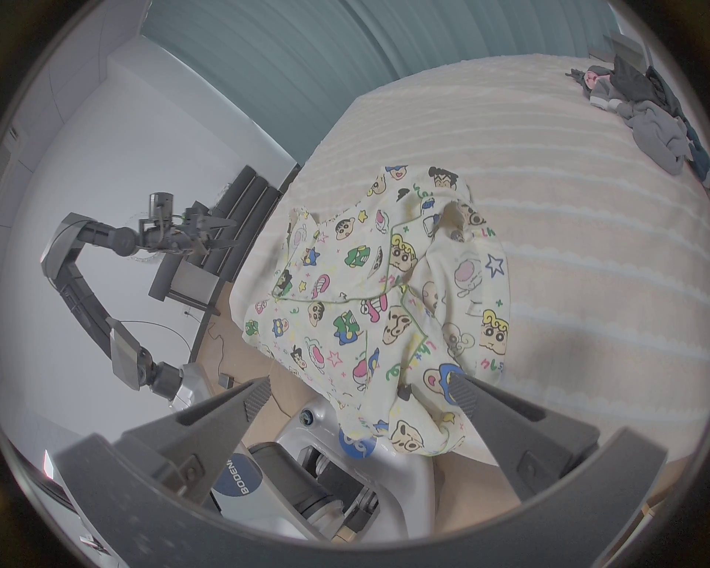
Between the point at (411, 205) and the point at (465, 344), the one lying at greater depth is the point at (411, 205).
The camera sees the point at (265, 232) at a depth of 66.4 centimetres.
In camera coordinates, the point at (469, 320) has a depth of 19.3 centimetres.
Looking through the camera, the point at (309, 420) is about 42.7 centimetres away.
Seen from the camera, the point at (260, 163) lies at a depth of 185.5 centimetres.
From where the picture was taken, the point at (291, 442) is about 43.5 centimetres away.
